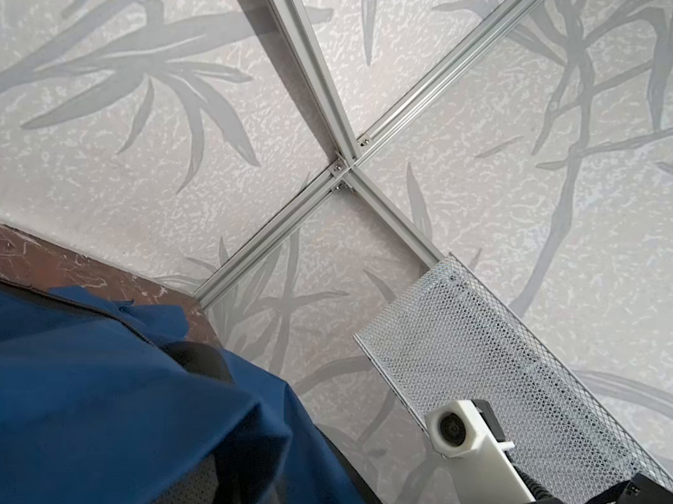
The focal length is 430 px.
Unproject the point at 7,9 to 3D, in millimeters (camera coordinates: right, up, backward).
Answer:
(-284, 198, -326)

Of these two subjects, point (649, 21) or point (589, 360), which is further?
point (649, 21)

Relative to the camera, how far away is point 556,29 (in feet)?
2.702

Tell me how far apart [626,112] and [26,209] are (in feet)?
2.836

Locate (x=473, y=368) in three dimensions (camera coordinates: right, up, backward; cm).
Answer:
(18.9, -15.9, -67.5)

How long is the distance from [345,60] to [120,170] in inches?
14.40

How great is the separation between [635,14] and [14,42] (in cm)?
88.9

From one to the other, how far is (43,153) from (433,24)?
0.617m

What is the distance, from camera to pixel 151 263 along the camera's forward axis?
67.7 cm

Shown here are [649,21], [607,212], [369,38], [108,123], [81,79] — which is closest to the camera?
[81,79]

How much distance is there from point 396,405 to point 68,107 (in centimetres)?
61.3

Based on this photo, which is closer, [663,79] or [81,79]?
[81,79]

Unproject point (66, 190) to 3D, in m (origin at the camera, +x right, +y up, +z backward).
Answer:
(-0.333, 0.071, -0.475)

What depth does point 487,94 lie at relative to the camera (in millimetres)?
822

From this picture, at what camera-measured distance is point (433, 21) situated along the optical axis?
741 mm

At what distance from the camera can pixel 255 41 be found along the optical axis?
530mm

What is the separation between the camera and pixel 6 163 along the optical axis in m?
0.402

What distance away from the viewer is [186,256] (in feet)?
2.391

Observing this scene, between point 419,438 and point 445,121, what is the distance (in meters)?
0.508

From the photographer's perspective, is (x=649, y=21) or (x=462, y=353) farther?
(x=649, y=21)

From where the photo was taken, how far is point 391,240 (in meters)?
0.786

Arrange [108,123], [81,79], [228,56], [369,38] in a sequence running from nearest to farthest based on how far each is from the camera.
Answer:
[81,79]
[108,123]
[228,56]
[369,38]

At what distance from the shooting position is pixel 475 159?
79.8 centimetres
